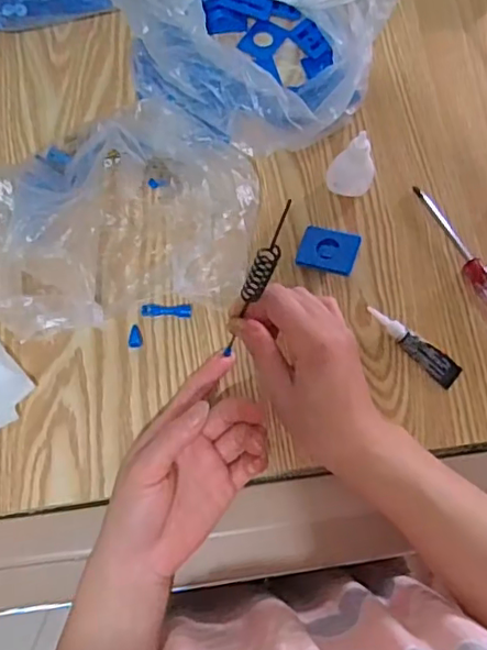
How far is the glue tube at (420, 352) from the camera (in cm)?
47.3
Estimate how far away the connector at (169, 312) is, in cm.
47.4
